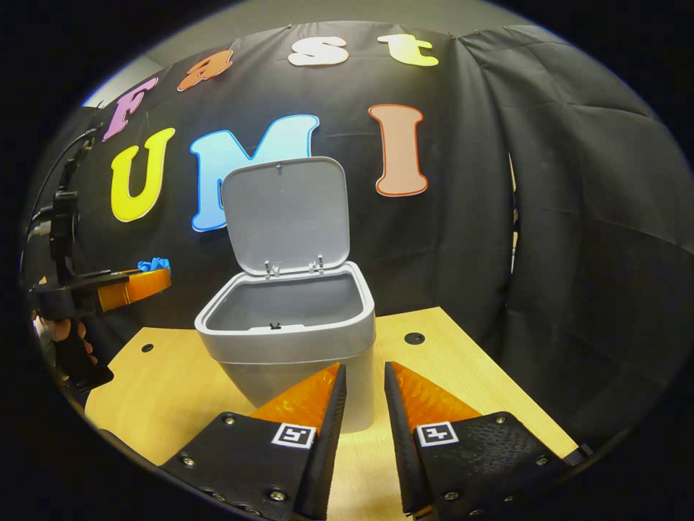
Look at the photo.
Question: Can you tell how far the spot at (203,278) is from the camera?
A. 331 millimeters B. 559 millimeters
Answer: B

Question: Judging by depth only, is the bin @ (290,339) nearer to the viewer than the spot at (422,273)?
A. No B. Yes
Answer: B

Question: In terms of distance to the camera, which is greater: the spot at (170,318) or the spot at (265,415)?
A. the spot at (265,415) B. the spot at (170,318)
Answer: B

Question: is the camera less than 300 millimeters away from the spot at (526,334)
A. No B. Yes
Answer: A

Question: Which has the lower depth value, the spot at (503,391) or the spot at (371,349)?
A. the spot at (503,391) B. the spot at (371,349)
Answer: B

